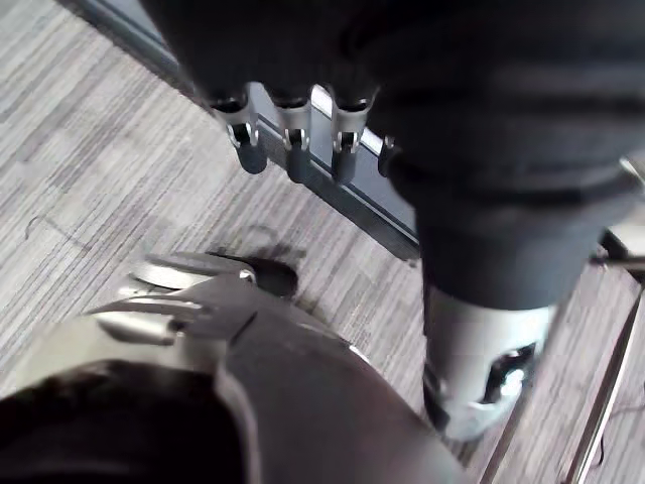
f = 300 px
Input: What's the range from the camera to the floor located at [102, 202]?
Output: 520 mm
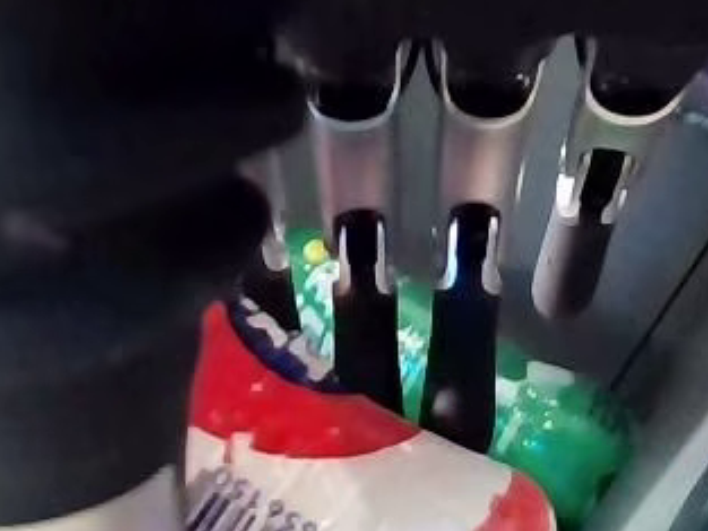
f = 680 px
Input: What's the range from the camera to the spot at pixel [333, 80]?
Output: 120 mm
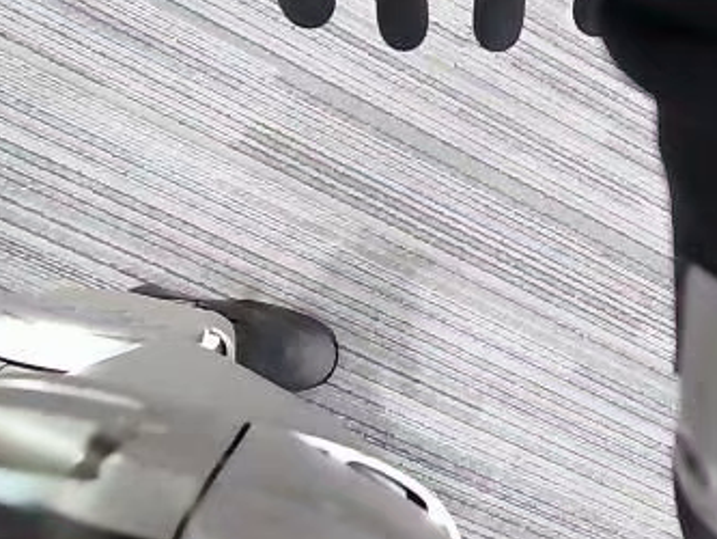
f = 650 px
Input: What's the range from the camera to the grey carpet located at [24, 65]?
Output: 563 mm
